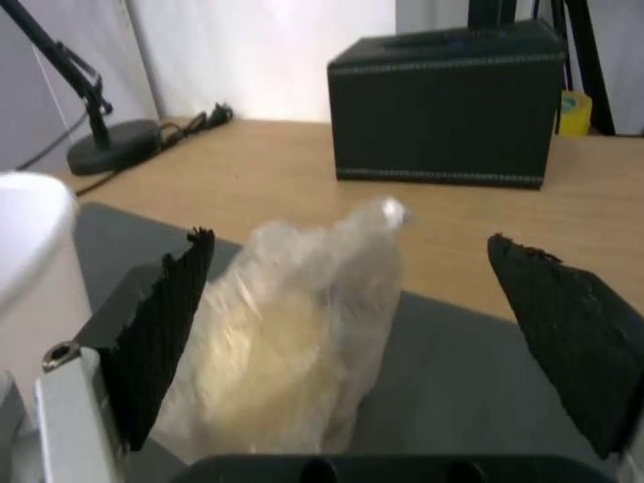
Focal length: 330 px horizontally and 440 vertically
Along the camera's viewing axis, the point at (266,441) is 14.1 cm out.
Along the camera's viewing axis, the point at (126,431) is 7.6 cm out.
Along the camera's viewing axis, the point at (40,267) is 13.5 cm out.
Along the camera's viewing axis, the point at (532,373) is 18.0 cm out.
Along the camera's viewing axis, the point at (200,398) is 13.9 cm out.
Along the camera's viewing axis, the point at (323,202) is 34.2 cm out.
